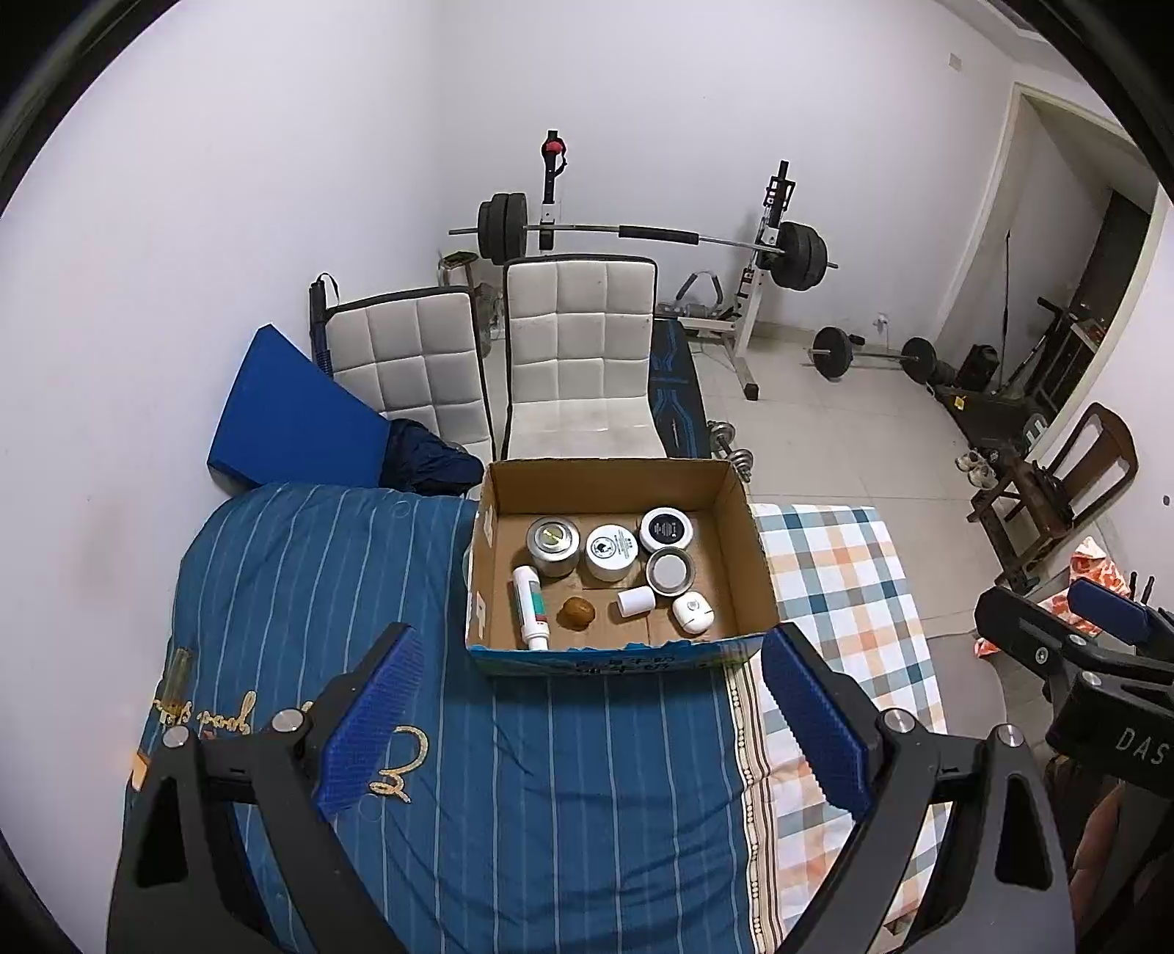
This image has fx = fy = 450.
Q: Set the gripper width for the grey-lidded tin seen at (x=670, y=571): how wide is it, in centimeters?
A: 6.4 centimeters.
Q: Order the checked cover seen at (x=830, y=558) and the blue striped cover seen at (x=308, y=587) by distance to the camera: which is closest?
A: The blue striped cover.
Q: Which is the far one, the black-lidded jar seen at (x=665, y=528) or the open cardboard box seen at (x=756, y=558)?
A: The black-lidded jar.
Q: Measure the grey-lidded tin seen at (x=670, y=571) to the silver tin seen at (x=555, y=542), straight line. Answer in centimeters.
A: 15.1 centimeters.
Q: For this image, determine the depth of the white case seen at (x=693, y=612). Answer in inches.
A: 21.2 inches.
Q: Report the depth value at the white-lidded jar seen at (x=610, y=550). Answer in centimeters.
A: 57.8 centimeters.
